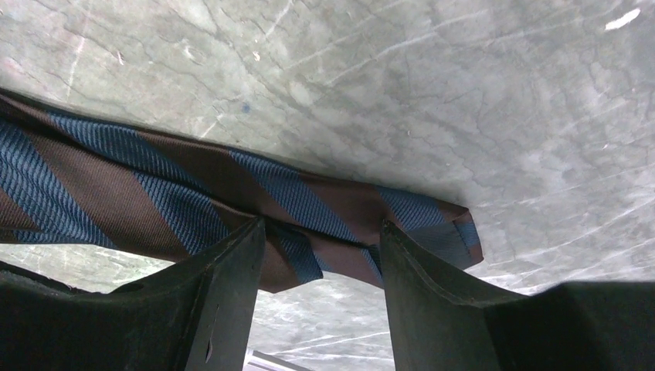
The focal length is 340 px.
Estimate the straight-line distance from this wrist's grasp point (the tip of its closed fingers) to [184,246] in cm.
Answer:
6.5

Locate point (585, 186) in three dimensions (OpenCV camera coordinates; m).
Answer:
(0.108, 0.001, 0.142)

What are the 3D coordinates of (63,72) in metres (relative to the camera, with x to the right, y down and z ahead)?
(-0.085, -0.035, 0.105)

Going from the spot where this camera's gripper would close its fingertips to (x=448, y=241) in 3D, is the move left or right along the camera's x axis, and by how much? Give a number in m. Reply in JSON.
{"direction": "right", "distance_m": 0.061}

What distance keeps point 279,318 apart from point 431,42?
0.200m

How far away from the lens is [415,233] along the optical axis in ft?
0.509

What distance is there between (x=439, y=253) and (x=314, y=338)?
5.44 inches

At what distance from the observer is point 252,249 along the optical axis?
0.398 feet

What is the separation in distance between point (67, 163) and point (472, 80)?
0.151 meters

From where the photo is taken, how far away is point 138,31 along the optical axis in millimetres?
96

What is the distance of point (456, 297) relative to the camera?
0.062 metres

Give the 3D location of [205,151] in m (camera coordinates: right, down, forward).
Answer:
(-0.048, -0.012, 0.126)

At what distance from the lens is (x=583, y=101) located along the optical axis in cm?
11.3

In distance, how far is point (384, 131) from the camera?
12.2 cm

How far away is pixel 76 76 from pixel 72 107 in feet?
0.045

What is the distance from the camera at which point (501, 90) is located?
110 mm

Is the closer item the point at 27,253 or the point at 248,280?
the point at 248,280

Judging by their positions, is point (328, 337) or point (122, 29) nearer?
point (122, 29)

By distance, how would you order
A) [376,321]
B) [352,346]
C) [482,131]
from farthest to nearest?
[352,346] → [376,321] → [482,131]

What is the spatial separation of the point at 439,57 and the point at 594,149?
7.7 cm

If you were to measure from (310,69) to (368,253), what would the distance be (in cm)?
9.7

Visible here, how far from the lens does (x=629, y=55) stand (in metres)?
0.102

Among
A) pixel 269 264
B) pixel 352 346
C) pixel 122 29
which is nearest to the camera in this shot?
pixel 122 29

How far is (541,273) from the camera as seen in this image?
19.2 cm

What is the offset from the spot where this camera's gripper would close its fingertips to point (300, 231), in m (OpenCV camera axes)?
(-0.010, 0.004, 0.009)

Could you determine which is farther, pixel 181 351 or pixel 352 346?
pixel 352 346

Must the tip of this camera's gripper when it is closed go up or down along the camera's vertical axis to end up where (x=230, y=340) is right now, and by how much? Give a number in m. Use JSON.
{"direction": "down", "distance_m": 0.027}
